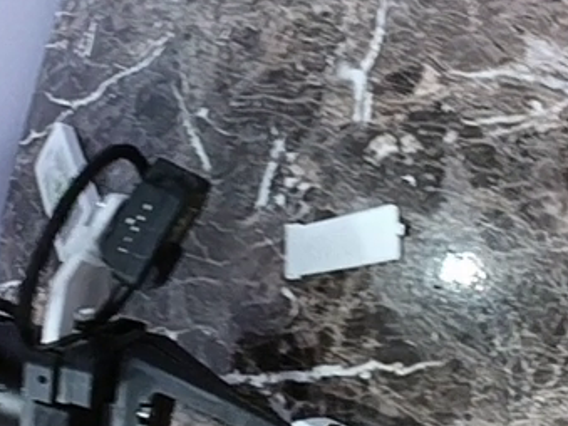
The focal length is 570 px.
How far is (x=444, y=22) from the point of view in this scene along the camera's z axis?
0.24 meters

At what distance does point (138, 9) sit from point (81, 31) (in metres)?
0.12

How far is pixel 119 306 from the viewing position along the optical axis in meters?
0.25

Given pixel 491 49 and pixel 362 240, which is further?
pixel 362 240

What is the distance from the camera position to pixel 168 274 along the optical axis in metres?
0.25

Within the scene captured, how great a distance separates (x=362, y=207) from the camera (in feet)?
0.84

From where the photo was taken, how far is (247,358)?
28.6 cm

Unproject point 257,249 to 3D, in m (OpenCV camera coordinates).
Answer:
(-0.014, 0.019, 0.298)

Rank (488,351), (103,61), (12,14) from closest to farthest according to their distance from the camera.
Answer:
(488,351) → (103,61) → (12,14)

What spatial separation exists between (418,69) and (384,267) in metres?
0.09

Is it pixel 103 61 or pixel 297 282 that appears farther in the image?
pixel 103 61

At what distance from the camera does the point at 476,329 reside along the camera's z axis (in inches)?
8.12

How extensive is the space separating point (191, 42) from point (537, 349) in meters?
0.30

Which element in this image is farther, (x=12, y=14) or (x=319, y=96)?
(x=12, y=14)

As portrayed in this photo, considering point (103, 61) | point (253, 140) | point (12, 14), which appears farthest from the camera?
point (12, 14)

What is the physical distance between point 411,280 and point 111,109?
31.5cm

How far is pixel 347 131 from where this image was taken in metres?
0.27

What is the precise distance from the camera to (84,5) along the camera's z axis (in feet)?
1.84

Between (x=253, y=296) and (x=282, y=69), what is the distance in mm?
125

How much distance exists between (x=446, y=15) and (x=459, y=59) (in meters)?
0.03

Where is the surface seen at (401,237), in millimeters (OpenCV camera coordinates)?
(49, 10, 238)

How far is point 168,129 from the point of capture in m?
0.38

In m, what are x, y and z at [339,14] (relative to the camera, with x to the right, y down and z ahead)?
(0.030, -0.105, 0.292)
